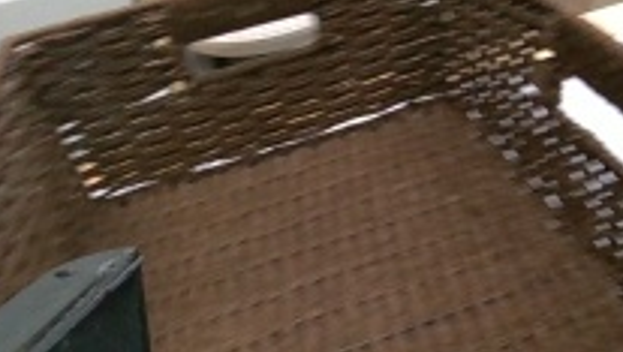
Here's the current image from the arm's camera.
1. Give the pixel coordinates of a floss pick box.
I'd need a view that shows the floss pick box, and this one doesn't.
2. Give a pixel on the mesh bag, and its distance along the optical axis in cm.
I can't see the mesh bag here.
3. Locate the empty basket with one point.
(386, 311)
